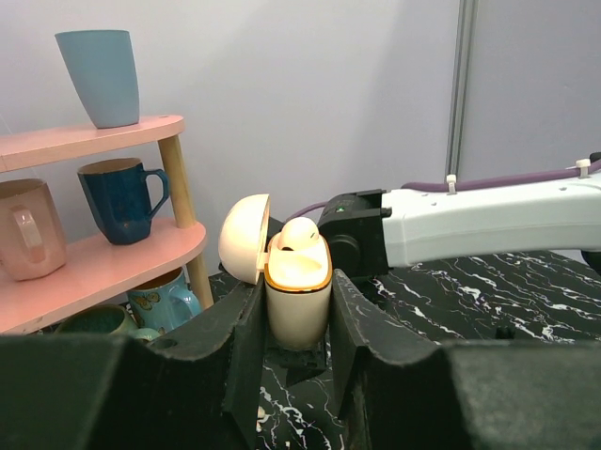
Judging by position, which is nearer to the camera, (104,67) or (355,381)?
(355,381)

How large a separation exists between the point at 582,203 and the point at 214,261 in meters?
0.68

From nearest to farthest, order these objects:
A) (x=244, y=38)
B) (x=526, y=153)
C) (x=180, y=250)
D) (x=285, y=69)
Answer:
(x=180, y=250)
(x=244, y=38)
(x=285, y=69)
(x=526, y=153)

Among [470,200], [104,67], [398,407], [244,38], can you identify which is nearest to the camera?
[398,407]

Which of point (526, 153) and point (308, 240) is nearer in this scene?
point (308, 240)

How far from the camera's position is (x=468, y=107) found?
0.96m

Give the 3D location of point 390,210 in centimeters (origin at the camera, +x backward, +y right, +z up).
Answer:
(-29.7, 7.3, 1.1)

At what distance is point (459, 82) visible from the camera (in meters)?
0.95

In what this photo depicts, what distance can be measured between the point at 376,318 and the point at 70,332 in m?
0.54

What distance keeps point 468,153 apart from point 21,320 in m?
1.02

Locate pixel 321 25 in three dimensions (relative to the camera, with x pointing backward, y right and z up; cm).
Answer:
(-74.5, 4.2, 40.6)

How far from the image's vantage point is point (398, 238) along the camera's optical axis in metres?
0.30

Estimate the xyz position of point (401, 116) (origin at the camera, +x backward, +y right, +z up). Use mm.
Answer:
(-922, 254, 272)

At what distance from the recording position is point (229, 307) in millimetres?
97

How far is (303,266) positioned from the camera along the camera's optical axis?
11.8cm

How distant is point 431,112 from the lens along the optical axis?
0.96 metres

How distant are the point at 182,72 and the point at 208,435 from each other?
2.274 ft

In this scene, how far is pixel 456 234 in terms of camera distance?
29.1 centimetres

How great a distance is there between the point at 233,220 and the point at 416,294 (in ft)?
2.08

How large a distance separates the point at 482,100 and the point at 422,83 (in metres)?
0.16

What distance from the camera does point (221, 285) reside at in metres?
0.77

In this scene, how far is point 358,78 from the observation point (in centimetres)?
82.8
